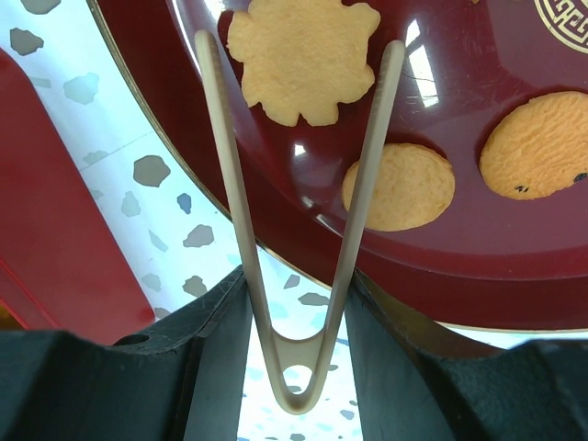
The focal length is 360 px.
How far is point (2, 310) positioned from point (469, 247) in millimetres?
227

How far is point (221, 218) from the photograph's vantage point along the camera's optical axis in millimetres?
172

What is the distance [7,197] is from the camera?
0.409 ft

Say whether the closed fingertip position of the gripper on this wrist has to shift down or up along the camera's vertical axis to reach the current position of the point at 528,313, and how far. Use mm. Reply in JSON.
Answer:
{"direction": "down", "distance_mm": 24}

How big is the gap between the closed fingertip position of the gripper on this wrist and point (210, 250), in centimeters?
5.9

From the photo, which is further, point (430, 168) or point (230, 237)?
point (230, 237)

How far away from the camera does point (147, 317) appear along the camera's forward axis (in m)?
0.220

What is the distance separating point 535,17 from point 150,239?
7.12 inches

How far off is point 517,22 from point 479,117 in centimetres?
3.0

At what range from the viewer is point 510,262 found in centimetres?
17.2

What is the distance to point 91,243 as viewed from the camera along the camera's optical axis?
0.169m

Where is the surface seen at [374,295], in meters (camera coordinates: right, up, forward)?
(0.022, -0.021, 0.108)

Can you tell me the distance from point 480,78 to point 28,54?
0.158 meters

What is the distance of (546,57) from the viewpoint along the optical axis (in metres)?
0.114

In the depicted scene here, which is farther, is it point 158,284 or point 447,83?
point 158,284

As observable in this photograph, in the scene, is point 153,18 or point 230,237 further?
point 230,237

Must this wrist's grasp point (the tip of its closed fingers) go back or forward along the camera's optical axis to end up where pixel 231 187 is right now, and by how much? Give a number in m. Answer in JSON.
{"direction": "back", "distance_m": 0.035}

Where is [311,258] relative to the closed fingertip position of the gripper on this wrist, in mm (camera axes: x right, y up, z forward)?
(6, 4, 6)

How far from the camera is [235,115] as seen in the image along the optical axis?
133 millimetres

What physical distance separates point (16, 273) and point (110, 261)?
0.056m

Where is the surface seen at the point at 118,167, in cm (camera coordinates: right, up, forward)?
(-8.0, 2.6, 15.7)

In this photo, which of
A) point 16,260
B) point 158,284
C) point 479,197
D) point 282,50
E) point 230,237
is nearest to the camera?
point 282,50

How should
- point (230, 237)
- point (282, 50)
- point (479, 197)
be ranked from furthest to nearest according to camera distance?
point (230, 237)
point (479, 197)
point (282, 50)

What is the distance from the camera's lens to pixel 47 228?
0.142 meters

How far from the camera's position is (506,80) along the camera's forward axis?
119 millimetres

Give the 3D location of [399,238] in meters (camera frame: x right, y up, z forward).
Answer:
(0.045, -0.006, 0.166)

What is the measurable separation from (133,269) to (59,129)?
85mm
